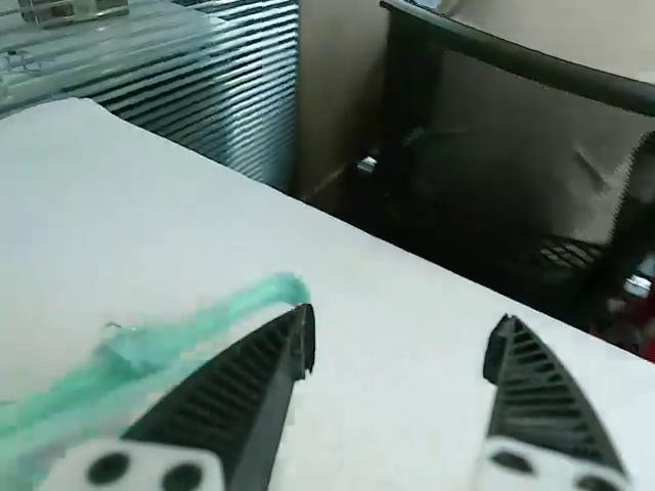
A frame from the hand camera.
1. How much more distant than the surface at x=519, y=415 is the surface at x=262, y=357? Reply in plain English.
About 22 mm.
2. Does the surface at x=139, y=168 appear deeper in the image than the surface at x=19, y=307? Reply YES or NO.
YES
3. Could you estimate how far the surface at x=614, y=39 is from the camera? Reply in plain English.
537 mm from the camera.
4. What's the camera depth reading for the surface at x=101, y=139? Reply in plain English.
Somewhere near 583 mm.
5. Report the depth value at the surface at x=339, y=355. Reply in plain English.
Maybe 407 mm.
